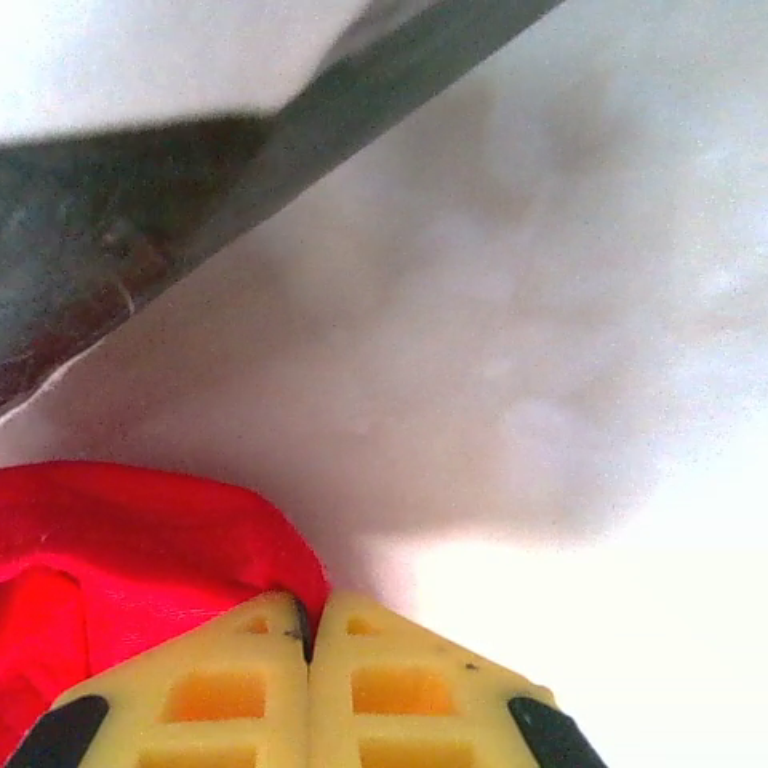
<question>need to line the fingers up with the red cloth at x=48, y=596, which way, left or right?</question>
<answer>My answer: left.</answer>
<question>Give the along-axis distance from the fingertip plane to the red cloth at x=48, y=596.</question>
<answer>24 mm ahead.</answer>
